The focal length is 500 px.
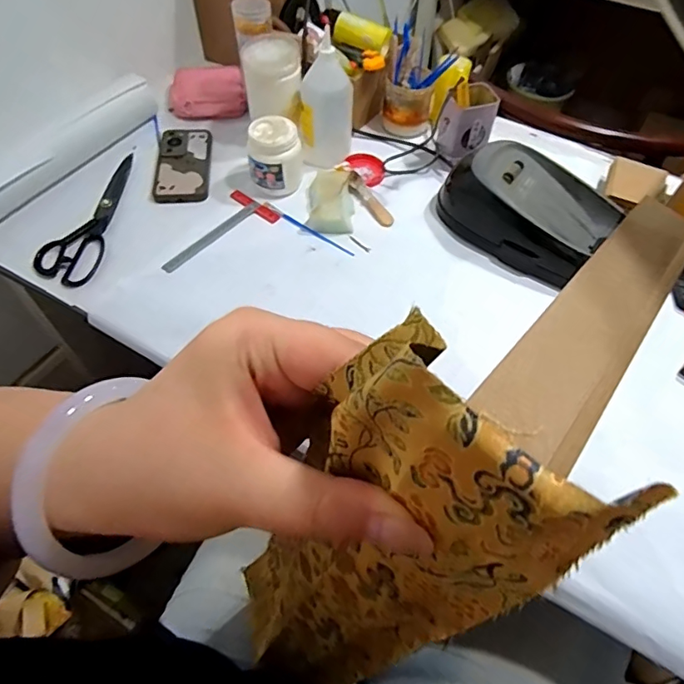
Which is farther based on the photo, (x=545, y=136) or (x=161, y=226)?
(x=545, y=136)

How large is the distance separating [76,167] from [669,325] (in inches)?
34.68

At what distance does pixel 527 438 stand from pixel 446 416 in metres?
0.02

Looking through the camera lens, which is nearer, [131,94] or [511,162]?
[511,162]

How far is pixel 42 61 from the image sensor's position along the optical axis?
745 millimetres

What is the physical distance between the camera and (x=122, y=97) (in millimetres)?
800

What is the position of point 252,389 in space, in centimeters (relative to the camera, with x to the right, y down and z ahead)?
(-3.0, 1.6, 17.4)

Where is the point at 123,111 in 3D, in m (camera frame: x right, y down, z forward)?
(-0.349, -0.373, 0.808)

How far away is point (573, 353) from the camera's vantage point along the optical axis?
0.457 feet

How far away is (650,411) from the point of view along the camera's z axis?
0.55m

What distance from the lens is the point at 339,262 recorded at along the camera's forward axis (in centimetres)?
68.2

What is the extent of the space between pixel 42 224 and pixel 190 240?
0.820ft

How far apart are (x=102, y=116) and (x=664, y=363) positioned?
2.865 feet

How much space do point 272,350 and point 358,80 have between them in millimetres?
734

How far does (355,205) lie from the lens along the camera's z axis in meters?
0.73

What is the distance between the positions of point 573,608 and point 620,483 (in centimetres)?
12.8

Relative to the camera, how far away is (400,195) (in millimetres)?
764

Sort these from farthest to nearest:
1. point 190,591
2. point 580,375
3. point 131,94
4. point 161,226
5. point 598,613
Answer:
point 131,94, point 161,226, point 190,591, point 598,613, point 580,375

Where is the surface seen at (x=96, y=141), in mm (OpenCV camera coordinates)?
(-381, -314, 790)

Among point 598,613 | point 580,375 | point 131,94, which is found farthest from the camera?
point 131,94

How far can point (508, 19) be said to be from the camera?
1712 millimetres

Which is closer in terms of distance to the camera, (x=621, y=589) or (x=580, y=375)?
(x=580, y=375)

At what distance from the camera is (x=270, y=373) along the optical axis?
170 mm
